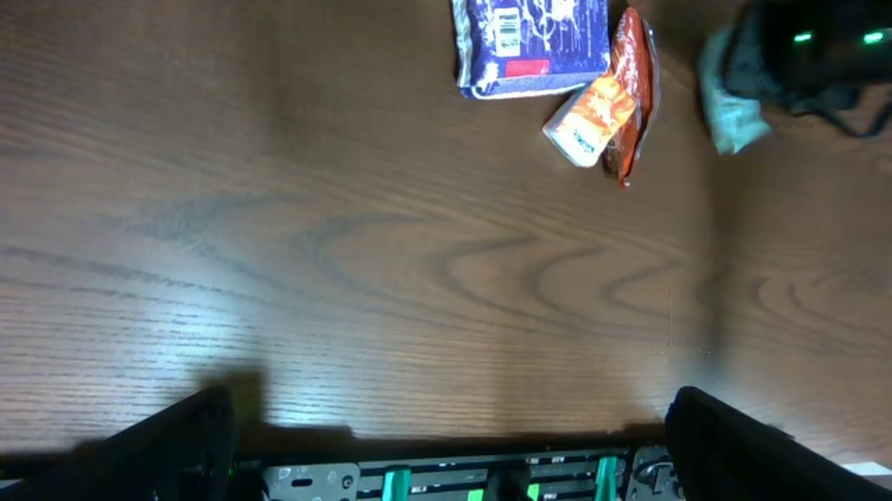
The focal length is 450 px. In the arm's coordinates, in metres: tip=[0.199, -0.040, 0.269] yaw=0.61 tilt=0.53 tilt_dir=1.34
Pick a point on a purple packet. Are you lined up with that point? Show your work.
Purple packet: at (534, 42)
Spot straight below the gripper: (301, 256)
Offset right in the picture: about 0.169 m
Offset up in the picture: about 0.167 m
Picture right, in the arm's axes = (cos(yaw), sin(yaw)) = (cos(0.61), sin(0.61)) = (0.820, 0.573)
Picture up, in the arm's axes = (-sin(yaw), cos(yaw)) = (-0.573, 0.820)
Move = offset right * picture right + offset up * picture up = 0.169 * (0.820, 0.573) + 0.167 * (-0.573, 0.820) = (0.043, 0.234) m
Goal = tip + move = (0.199, -0.040) + (0.043, 0.234) = (0.242, 0.194) m
Distance to move = sqrt(0.043^2 + 0.234^2) = 0.238 m
Lined up (within 0.02 m)? 0.238 >= 0.02, so no
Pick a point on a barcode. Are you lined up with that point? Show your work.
Barcode: at (506, 21)
Spot straight below the gripper: (301, 256)
Offset right in the picture: about 0.145 m
Offset up in the picture: about 0.179 m
Picture right, in the arm's axes = (cos(yaw), sin(yaw)) = (cos(0.61), sin(0.61)) = (0.820, 0.573)
Picture up, in the arm's axes = (-sin(yaw), cos(yaw)) = (-0.573, 0.820)
Move = offset right * picture right + offset up * picture up = 0.145 * (0.820, 0.573) + 0.179 * (-0.573, 0.820) = (0.016, 0.230) m
Goal = tip + move = (0.199, -0.040) + (0.016, 0.230) = (0.215, 0.190) m
Distance to move = sqrt(0.016^2 + 0.230^2) = 0.231 m
Lined up (within 0.02 m)? 0.231 >= 0.02, so no
